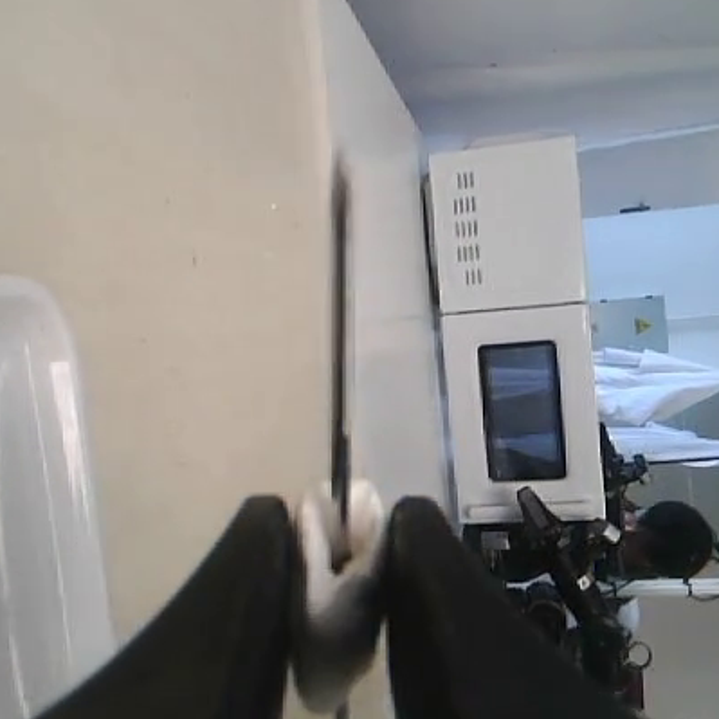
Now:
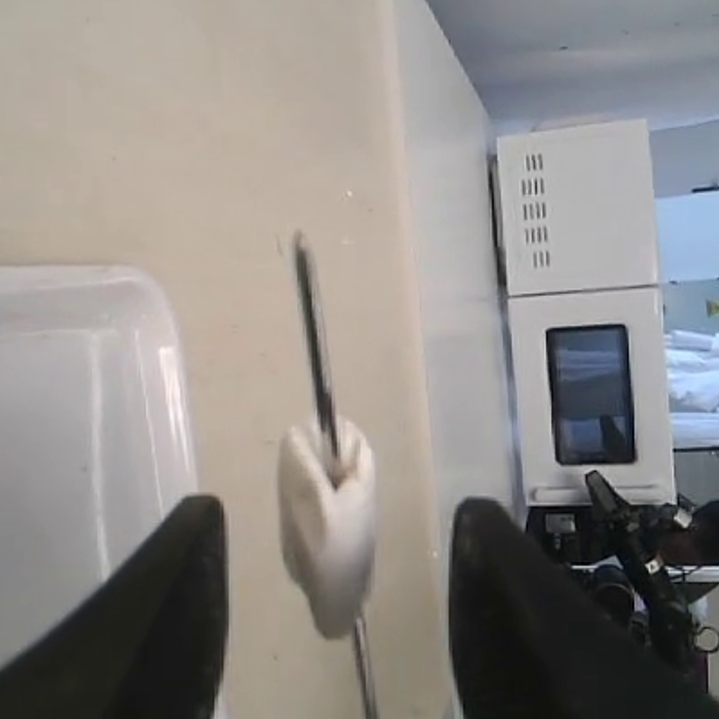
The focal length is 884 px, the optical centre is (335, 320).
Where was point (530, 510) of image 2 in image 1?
[465, 528]
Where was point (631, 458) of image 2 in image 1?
[562, 474]
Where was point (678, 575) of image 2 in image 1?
[609, 591]
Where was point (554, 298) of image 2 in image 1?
[485, 315]
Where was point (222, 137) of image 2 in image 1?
[132, 146]
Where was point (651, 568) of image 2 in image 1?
[583, 584]
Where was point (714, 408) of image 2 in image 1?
[643, 422]
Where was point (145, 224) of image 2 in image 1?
[42, 233]
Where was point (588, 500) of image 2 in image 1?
[520, 516]
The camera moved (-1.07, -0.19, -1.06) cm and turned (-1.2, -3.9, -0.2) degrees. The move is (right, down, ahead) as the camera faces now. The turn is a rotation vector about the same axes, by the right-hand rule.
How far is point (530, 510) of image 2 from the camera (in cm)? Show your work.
In image 1: (465, 528)
Lens distortion: small
With the camera's turn undone = (465, 528) rotated by (1.2, 3.9, 0.2) degrees = (526, 512)
Shift in x = 526 - 530 = -4 px, too small to triangulate
Depth: about 150.5 cm
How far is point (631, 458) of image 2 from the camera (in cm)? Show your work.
In image 1: (562, 474)
Lens distortion: small
With the camera's turn undone = (562, 474) rotated by (1.2, 3.9, 0.2) degrees = (626, 459)
Shift in x = 626 - 631 = -5 px, too small to triangulate
Depth: about 138.4 cm
